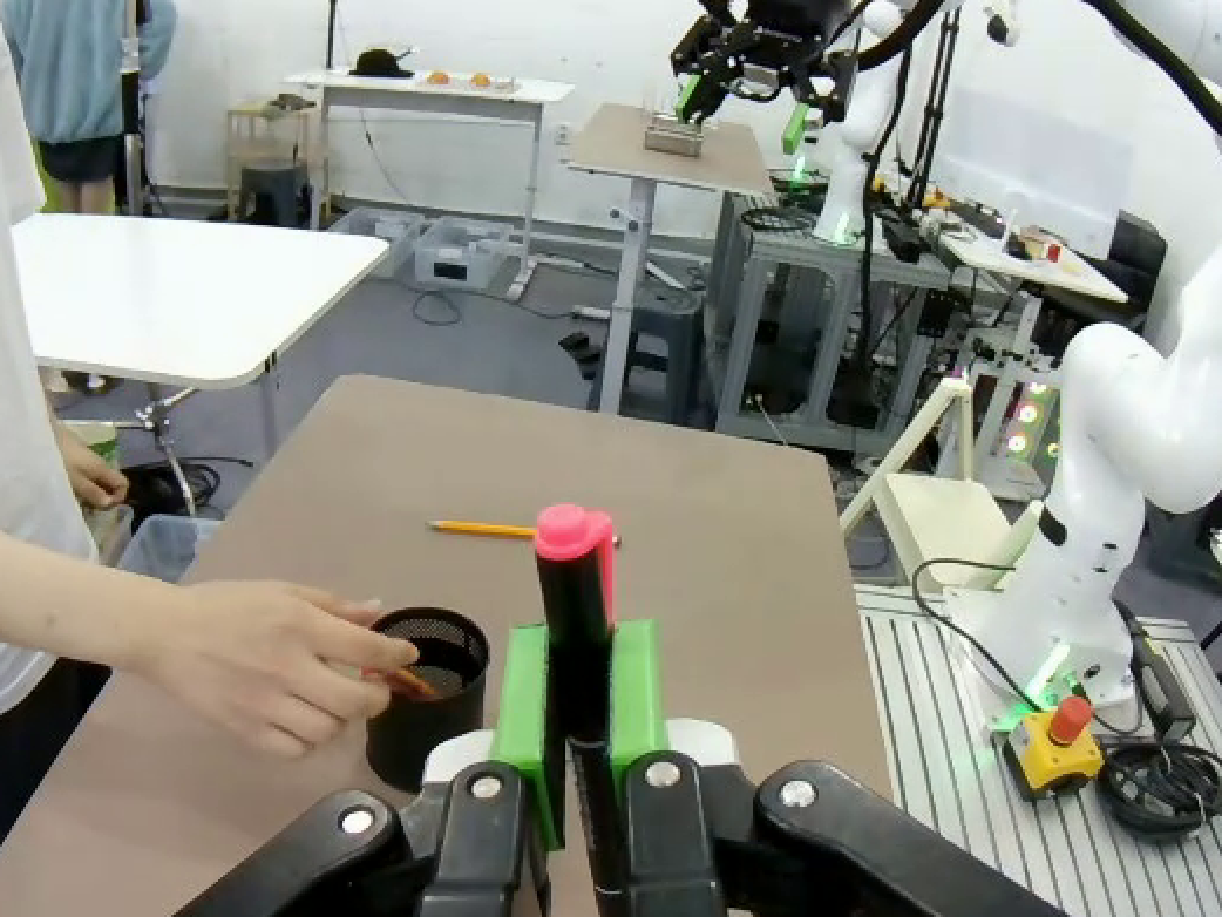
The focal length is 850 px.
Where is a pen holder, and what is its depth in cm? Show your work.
Location: (451, 643)
Opposite edges: (423, 769), (433, 607)
Span in the image = sqrt((433 - 423)^2 + (769 - 607)^2) = 162 px
Actual span: about 10.8 cm
Distance = focal length * actual span / span in the image = 850 * 10.8 / 162 = 56.7 cm
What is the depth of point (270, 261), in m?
1.331
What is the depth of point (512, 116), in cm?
339.3
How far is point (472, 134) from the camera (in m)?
4.090
